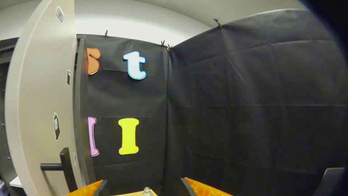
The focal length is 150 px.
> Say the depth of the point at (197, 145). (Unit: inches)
It's 34 in away.
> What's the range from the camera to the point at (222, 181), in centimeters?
Roughly 68 cm.
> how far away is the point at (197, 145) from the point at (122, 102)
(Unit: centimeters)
Looks like 60 cm.
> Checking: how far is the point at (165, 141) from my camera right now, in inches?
Looks like 42 in.
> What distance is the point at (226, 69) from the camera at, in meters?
0.77 m from the camera.
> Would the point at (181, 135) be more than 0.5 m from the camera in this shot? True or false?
True.
